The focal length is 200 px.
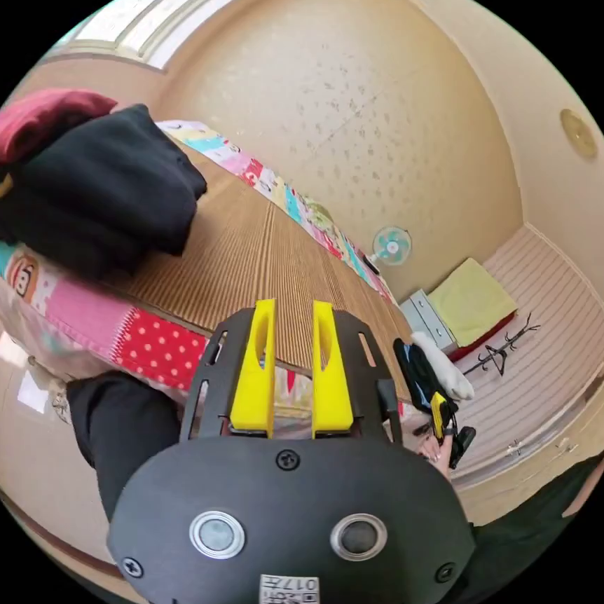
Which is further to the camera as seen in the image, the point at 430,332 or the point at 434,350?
the point at 430,332

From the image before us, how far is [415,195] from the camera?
6.612 feet

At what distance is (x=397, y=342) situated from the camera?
3.736ft

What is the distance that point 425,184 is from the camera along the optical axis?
191.1 cm

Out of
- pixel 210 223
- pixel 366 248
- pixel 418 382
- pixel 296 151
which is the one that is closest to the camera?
pixel 210 223

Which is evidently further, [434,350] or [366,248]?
[366,248]

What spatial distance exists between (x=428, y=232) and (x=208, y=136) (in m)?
2.854

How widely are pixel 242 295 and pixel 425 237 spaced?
2.852 m

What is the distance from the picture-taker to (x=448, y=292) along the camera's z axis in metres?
2.785

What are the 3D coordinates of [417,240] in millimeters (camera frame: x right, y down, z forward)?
(1634, -864, 2447)

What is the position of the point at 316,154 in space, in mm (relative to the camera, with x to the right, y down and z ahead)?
(160, -1540, 1740)

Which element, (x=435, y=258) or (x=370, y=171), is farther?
(x=435, y=258)

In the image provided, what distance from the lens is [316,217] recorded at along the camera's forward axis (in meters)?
1.723

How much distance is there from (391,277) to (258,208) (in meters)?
2.478

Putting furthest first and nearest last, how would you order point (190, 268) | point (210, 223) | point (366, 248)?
point (366, 248) → point (210, 223) → point (190, 268)

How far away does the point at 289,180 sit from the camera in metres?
1.915

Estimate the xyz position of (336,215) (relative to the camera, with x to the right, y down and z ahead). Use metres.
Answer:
(0.415, -1.026, 2.212)

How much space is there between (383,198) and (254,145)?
156.1 cm

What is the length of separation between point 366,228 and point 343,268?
1289 millimetres

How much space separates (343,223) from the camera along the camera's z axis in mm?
2283

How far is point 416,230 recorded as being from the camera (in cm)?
234.3

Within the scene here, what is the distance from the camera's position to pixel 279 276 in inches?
26.40

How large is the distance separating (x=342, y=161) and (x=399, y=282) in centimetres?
197.5
